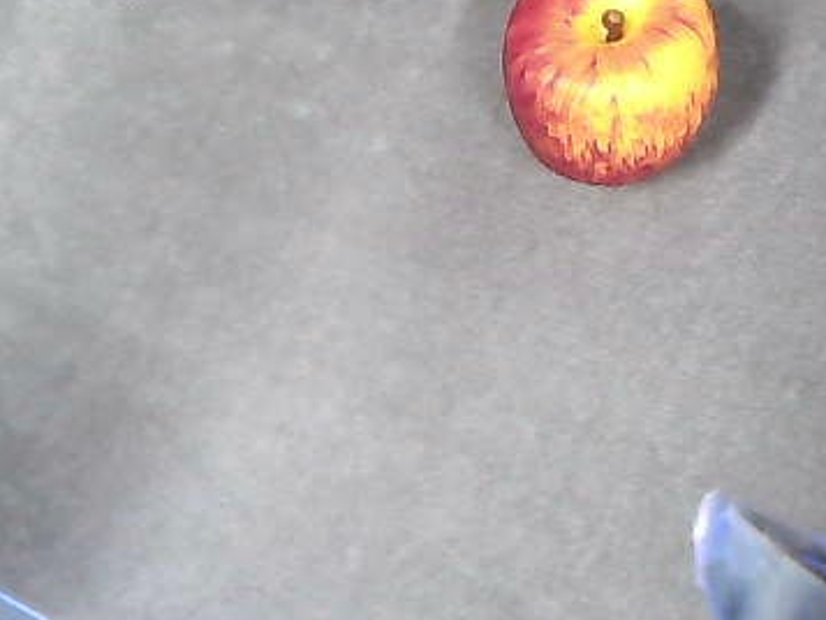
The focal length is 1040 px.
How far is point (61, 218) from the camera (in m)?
0.45
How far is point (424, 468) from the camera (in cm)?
36.6
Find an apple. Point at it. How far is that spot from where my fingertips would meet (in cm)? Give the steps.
Where the fingertips would meet: pixel (348, 521), depth ~ 13.4 cm
Apple: pixel (611, 33), depth ~ 33.6 cm
Forward = object depth - fingertip depth = 33.6 - 13.4 = 20.2 cm
Right of the fingertips ~ 8.4 cm
Down from the fingertips ~ -11.8 cm
Straight-line distance = sqrt(forward**2 + right**2 + down**2) = sqrt(20.2**2 + 8.4**2 + (-11.8)**2) = 24.9 cm
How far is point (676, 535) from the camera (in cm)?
33.4
